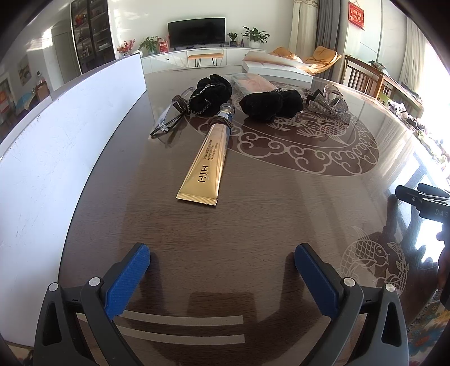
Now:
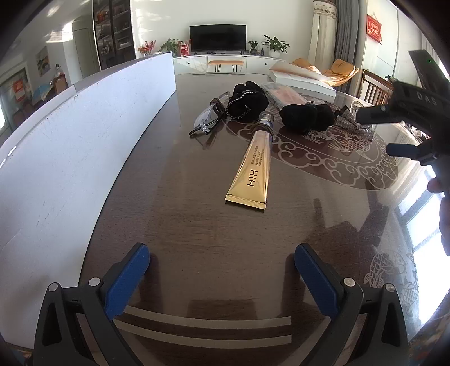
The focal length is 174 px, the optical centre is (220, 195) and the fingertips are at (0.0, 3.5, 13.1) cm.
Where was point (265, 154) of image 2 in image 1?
[218, 148]
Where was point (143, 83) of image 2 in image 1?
[107, 89]
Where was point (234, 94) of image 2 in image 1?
[197, 89]
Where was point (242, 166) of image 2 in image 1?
[194, 162]
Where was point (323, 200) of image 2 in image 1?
[284, 191]
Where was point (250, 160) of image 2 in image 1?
[203, 156]
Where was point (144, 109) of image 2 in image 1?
[111, 113]
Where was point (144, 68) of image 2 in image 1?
[107, 75]
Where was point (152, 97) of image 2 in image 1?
[118, 101]
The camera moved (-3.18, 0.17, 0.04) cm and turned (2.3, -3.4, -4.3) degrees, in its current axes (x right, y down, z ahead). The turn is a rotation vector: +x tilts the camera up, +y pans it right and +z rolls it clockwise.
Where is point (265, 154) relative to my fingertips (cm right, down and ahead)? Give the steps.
In image 1: (218, 148)
Lens distortion: small
With the camera's turn undone = (218, 148) rotated by (-2.3, 3.4, 4.3) degrees = (232, 156)
Shift in x = 232 - 265 = -33 px
Pixels from centre = 232 - 220 = 12 px
Depth = (focal length * move right - pixels from centre * move ahead) / shift = (174 * (-3.18) - 12 * 0.04) / (-33) = (-553.32 - 0.48) / (-33) = -553.8 / (-33) = 16.8 cm
Right of the camera ≈ 4.5 cm
Down from the camera ≈ -4.1 cm
From the fingertips = (right, down, depth) - fingertips = (4.5, -4.1, 16.8) - (0.0, 3.5, 13.1) = (4.5, -7.6, 3.7) cm
Would closing now pinch that exact spot? no
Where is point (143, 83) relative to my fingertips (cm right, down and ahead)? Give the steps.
In image 1: (107, 89)
Lens distortion: too large to triangulate
Depth by eye ≈ 19.0 cm
Right of the camera ≈ -10.8 cm
Down from the camera ≈ -15.8 cm
From the fingertips = (right, down, depth) - fingertips = (-10.8, -15.8, 19.0) - (0.0, 3.5, 13.1) = (-10.8, -19.3, 5.9) cm
Would closing now pinch that exact spot? no
